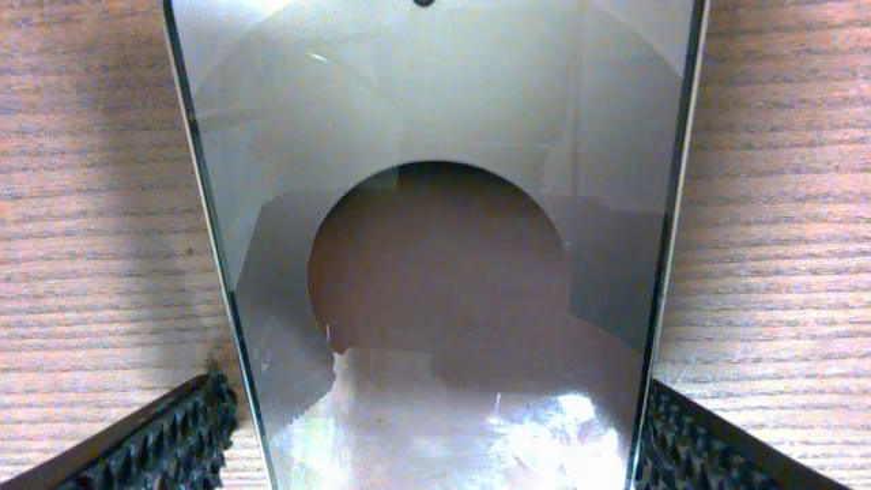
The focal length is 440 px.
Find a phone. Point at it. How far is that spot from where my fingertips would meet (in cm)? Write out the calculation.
Where the fingertips would meet: at (434, 402), depth: about 9.5 cm
Phone: at (440, 140), depth: about 7.7 cm
Ahead = object depth - fingertip depth = 7.7 - 9.5 = -1.8 cm
Right of the fingertips: about 0.1 cm
Down from the fingertips: about -5.2 cm
Distance = sqrt(ahead^2 + right^2 + down^2) = sqrt((-1.8)^2 + 0.1^2 + (-5.2)^2) = 5.5 cm
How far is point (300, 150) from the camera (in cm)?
7.8
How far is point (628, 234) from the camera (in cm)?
8.2
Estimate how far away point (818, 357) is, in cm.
9.1
